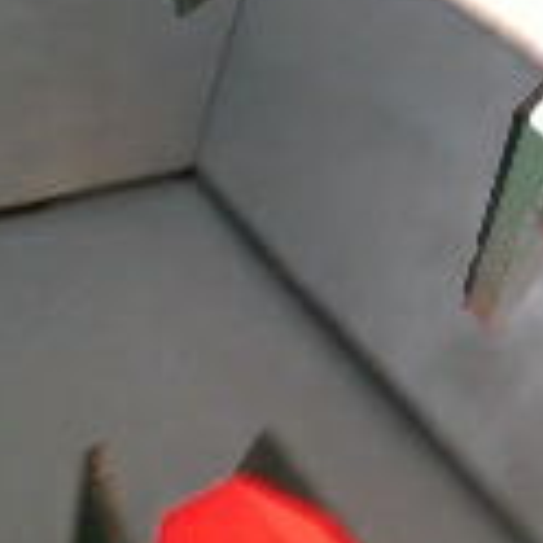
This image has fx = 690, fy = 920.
Depth reading at the point at [85, 505]? Answer in meters. No need to be exact. Tell me briefly.
Maybe 0.24 m.

Of the point at [453, 203] and the point at [238, 448], which one is farther from the camera? Tell me briefly.
the point at [453, 203]

How far are the point at [286, 116] and the point at [370, 321] from each other? Answer in meters. No need to be exact. Tell me briefly.
I get 0.14 m.

distance from camera to the point at [326, 304]? Answer in meters. No need to be exact. Tell me briefly.
The camera is 0.45 m from the point at [326, 304].

What depth does the camera see the point at [286, 116] at? Answer in meters. No need to be exact. Tell me briefly.
That's 0.51 m.

